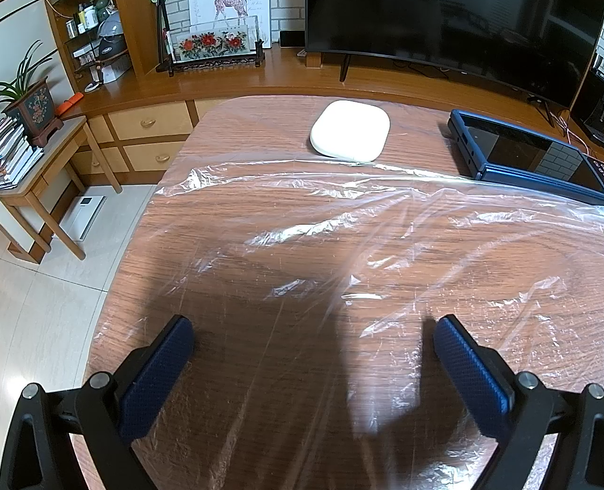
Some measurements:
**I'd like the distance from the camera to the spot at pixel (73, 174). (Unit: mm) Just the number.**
1261

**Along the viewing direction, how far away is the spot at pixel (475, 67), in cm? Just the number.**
81.7

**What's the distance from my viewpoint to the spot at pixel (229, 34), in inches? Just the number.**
35.8

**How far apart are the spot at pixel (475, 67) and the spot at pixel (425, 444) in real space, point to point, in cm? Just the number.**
123.0

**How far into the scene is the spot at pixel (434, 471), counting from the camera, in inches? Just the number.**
3.0

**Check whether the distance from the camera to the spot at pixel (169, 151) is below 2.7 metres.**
yes

